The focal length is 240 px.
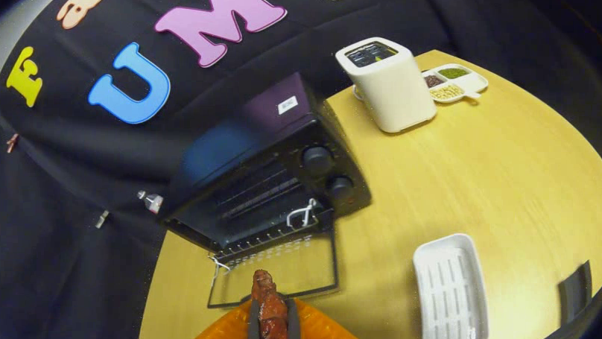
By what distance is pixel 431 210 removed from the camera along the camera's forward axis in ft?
0.99

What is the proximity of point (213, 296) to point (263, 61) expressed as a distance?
77.6 centimetres

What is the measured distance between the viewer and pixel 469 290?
18.4cm

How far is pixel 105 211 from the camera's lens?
80.7 centimetres

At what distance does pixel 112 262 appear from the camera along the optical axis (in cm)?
71.2

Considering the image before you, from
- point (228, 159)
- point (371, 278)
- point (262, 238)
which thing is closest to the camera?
point (371, 278)

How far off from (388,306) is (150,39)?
3.231 ft

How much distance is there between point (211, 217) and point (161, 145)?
1.815 ft

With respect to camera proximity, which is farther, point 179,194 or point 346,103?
point 346,103

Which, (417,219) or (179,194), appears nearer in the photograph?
(417,219)

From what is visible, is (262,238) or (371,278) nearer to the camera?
(371,278)

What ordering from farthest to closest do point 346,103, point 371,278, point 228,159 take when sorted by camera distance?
point 346,103
point 228,159
point 371,278

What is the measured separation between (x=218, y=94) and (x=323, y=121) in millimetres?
623

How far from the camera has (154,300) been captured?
1.753 feet

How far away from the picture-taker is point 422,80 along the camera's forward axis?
363 mm

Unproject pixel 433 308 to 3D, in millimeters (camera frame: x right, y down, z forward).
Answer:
(153, 162, 194)

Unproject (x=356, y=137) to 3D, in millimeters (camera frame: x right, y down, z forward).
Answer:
(122, -83, 525)

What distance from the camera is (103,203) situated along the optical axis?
80.5cm

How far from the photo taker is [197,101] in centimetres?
77.1

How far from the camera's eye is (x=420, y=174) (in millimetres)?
354

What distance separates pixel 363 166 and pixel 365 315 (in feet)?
0.96

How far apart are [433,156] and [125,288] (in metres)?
1.12

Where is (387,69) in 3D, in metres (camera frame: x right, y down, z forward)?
(0.140, -0.186, 0.343)
